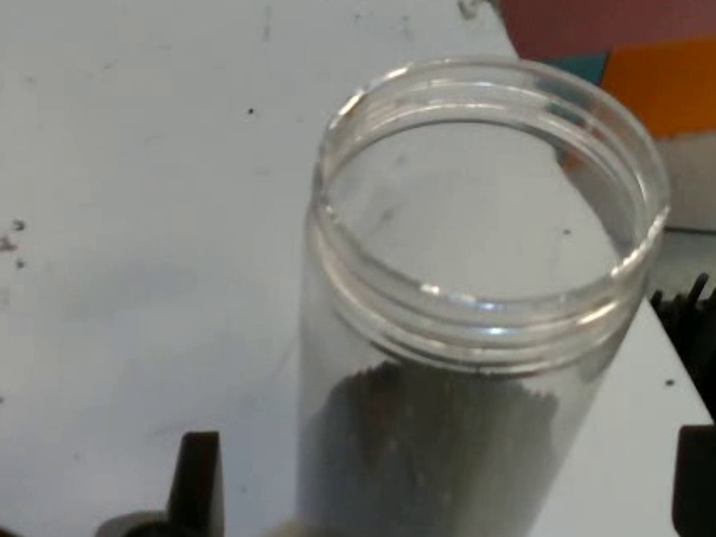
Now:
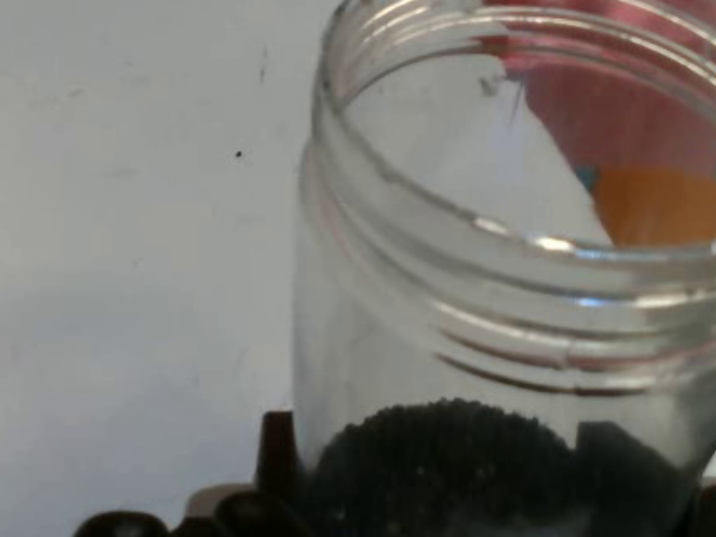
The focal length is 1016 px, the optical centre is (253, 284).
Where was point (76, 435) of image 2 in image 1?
[137, 370]
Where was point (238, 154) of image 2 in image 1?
[251, 110]
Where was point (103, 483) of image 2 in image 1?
[162, 407]
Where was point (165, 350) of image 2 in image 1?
[202, 294]
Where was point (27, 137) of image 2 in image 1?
[69, 114]
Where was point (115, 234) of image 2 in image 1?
[152, 196]
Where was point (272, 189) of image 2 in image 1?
[282, 142]
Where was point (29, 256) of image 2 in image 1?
[83, 222]
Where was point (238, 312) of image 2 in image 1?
[260, 256]
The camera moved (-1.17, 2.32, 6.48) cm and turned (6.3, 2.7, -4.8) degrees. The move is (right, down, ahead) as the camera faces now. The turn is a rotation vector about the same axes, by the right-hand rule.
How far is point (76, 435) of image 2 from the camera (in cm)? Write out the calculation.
In image 1: (137, 370)
Lens distortion: small
Without the rotation = (137, 370) rotated by (-6.3, -2.7, 4.8) degrees = (74, 473)
Disparity in y = 473 - 435 = 38 px
Pixels from centre = 473 - 284 = 189 px
Depth = (focal length * move down - pixels from centre * move ahead) / disparity = (1016 * 2.32 - 189 * 6.48) / 38 = (2357.12 - 1224.72) / 38 = 1132.4 / 38 = 29.8 cm
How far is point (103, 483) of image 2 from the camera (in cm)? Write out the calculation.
In image 1: (162, 407)
Lens distortion: small
Without the rotation = (162, 407) rotated by (-6.3, -2.7, 4.8) degrees = (96, 513)
Disparity in y = 513 - 483 = 30 px
Pixels from centre = 513 - 284 = 229 px
Depth = (focal length * move down - pixels from centre * move ahead) / disparity = (1016 * 2.32 - 229 * 6.48) / 30 = (2357.12 - 1483.92) / 30 = 873.2 / 30 = 29.1 cm
